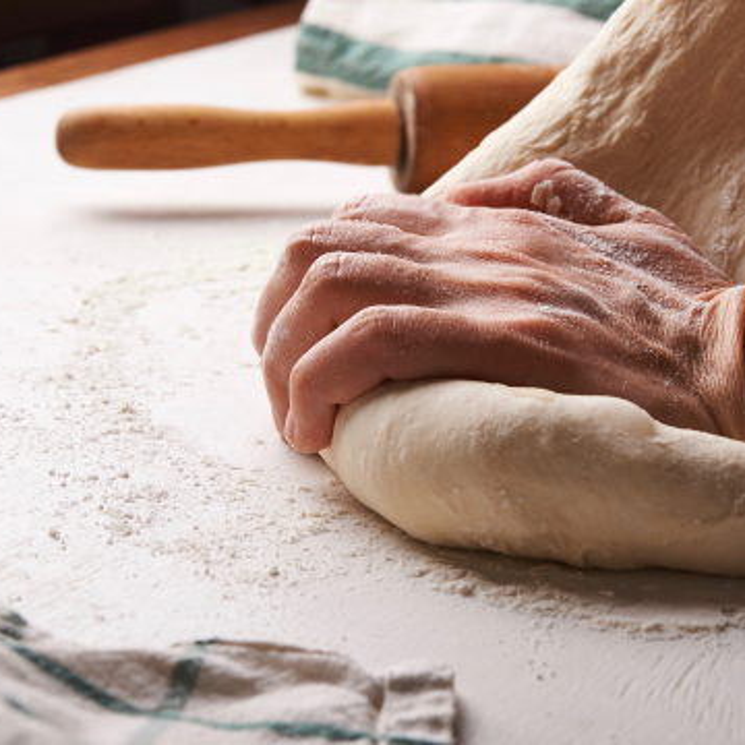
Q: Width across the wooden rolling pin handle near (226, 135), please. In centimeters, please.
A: 2.2
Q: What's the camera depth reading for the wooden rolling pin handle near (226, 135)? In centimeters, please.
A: 57.7
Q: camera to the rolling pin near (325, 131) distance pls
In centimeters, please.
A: 59.3
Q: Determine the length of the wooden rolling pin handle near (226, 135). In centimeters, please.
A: 14.0
